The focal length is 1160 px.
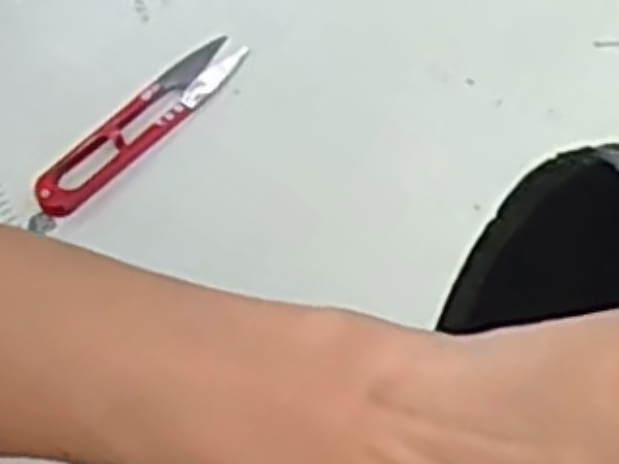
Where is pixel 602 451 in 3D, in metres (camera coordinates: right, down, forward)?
(0.047, 0.035, 0.191)

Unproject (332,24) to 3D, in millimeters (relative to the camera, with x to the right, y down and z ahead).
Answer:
(11, -100, 556)

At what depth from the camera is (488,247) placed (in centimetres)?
30.1

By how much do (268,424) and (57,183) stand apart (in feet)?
0.936

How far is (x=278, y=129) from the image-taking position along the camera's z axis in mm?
551

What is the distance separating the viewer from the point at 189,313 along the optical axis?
0.281m

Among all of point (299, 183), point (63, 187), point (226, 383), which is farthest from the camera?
point (299, 183)

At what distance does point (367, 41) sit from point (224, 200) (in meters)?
0.103

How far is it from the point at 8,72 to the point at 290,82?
13.6cm

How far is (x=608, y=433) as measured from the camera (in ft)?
0.631

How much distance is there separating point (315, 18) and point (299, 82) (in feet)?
0.106

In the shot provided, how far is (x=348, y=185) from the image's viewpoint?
576mm

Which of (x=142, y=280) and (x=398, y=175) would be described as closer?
(x=142, y=280)

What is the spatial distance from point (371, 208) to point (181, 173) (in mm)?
104

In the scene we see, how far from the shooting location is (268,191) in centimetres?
55.7

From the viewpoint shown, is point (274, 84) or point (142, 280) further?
point (274, 84)

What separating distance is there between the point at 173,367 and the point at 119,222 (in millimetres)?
262

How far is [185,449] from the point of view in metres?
0.266

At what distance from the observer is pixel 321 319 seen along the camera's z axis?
0.854 ft

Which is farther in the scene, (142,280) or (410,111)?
(410,111)

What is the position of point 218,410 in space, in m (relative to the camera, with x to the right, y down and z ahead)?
(-0.021, 0.040, 0.263)

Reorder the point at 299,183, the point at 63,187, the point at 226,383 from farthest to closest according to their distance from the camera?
the point at 299,183, the point at 63,187, the point at 226,383

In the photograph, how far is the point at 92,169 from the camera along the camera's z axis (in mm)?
519
